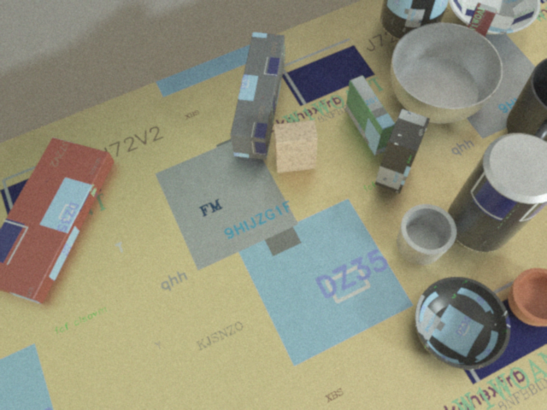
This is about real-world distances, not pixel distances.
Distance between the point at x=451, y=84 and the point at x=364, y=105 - 12.8 cm
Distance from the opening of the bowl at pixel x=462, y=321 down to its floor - 2.6 cm
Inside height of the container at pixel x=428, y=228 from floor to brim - 3.5 cm
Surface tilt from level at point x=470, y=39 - 85°
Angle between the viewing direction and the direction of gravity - 25°
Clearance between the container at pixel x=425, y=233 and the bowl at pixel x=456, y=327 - 2.2 cm
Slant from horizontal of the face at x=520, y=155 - 0°
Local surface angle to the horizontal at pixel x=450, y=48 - 69°
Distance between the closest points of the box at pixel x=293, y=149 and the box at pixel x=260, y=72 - 0.8 cm
